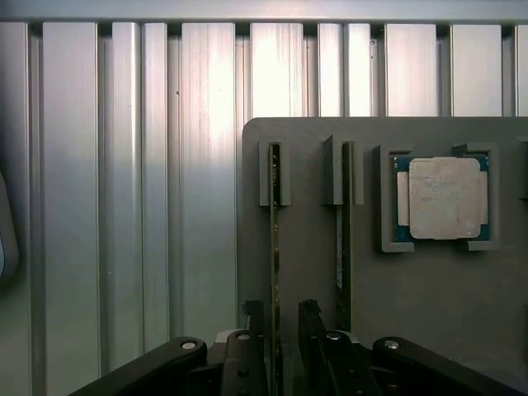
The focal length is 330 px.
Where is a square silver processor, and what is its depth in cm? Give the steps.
Pixel: (446, 202)
Opposite edges: (447, 157), (447, 239)
Apparent size = 239 − 157 = 82 px
True size ≈ 4.3 cm
Depth = focal length × true size / apparent size = 330 × 4.3 / 82 = 17.3 cm
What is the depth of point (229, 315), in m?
0.187
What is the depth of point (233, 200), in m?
0.189
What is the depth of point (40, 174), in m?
0.186
